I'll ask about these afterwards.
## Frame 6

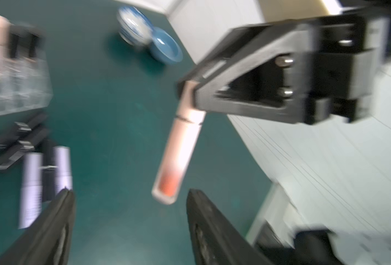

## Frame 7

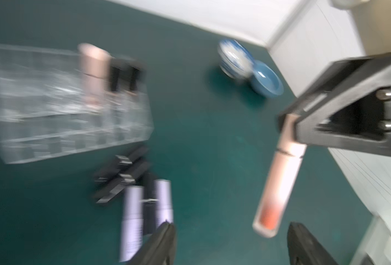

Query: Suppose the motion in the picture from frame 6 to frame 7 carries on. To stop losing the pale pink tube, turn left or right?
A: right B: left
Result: A
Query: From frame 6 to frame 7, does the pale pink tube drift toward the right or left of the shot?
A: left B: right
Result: B
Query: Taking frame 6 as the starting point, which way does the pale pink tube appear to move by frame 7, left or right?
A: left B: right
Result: B
